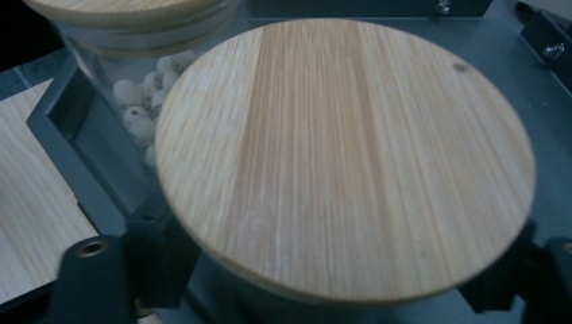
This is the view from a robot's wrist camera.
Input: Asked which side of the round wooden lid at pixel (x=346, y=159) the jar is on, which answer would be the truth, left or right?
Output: Left.
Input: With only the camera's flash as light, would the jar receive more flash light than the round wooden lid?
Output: No.
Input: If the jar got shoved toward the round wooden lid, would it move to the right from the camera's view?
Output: Yes.
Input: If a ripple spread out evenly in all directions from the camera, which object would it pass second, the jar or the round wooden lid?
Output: The jar.
